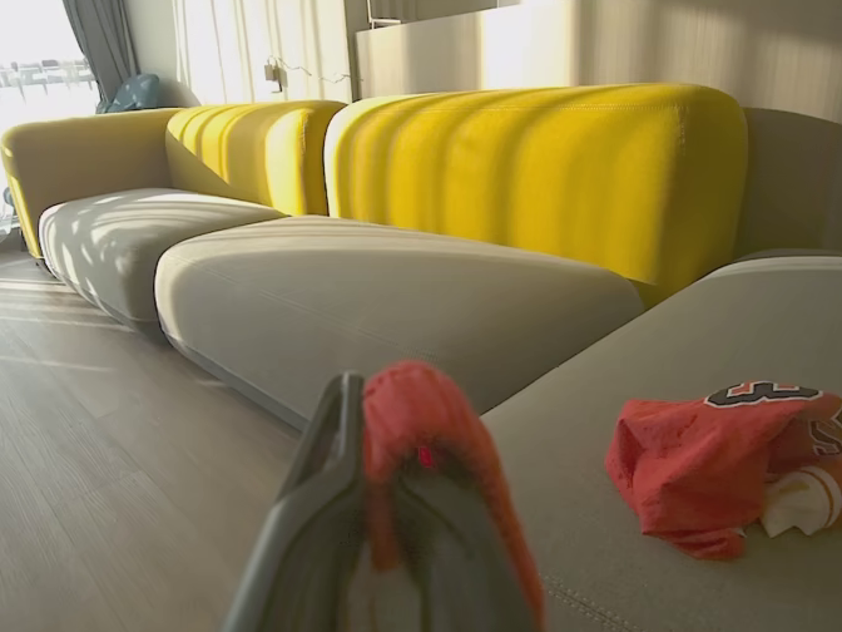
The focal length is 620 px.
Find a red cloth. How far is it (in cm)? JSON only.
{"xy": [696, 458], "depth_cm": 46.5}
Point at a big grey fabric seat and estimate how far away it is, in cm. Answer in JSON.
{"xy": [306, 297], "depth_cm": 118.7}
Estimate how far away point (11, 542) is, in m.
1.101
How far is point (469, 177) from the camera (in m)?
1.489
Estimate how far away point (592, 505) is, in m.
0.541
